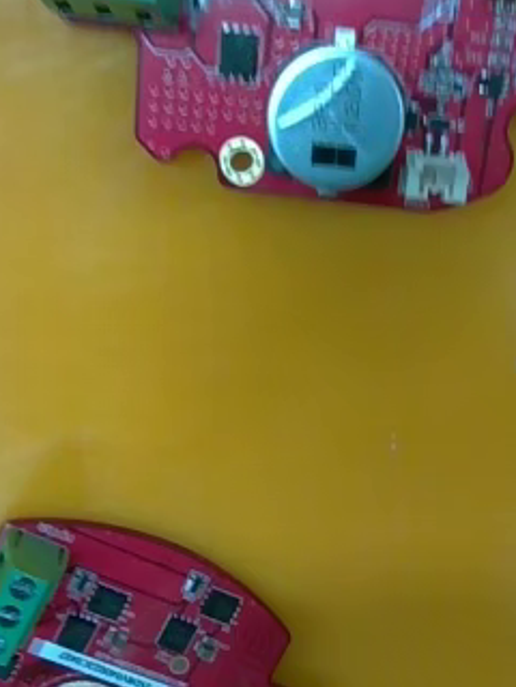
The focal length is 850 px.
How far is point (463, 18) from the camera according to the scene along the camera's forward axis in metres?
0.111

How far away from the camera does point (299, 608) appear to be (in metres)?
0.151

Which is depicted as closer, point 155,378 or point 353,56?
point 353,56

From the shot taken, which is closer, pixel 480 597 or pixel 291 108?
pixel 291 108

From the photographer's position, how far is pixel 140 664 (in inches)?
5.78

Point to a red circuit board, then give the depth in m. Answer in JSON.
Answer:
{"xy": [76, 653], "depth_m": 0.144}

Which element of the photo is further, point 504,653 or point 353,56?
point 504,653

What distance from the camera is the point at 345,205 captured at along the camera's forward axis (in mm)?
129

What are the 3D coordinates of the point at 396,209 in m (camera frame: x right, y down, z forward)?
(0.019, -0.019, 0.119)

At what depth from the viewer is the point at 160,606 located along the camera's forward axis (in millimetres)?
145

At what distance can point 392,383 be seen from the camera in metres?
0.139

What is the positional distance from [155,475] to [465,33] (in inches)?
3.23

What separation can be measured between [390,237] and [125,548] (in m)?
0.068

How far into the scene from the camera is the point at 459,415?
14.1 cm

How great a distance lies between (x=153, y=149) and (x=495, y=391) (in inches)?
2.67

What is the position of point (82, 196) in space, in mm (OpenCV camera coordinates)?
(-25, -21, 126)

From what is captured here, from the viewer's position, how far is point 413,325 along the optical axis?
13.6cm

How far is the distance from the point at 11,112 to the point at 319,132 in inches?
1.86
